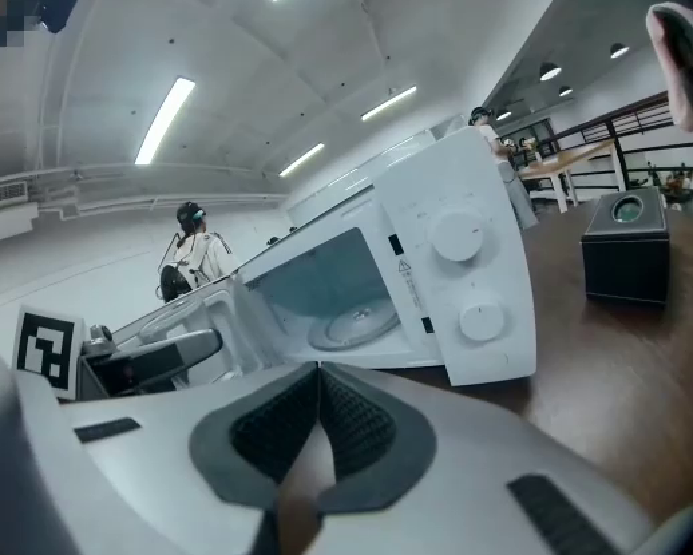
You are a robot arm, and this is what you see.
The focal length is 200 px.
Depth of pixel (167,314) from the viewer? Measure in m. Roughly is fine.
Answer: 0.3 metres.
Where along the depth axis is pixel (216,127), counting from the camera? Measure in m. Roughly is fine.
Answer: 2.7 metres.
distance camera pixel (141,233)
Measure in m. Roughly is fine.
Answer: 2.2 metres.
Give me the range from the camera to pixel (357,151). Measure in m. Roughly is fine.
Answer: 4.7 metres.
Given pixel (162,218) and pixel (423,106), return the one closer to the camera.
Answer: Pixel (162,218).
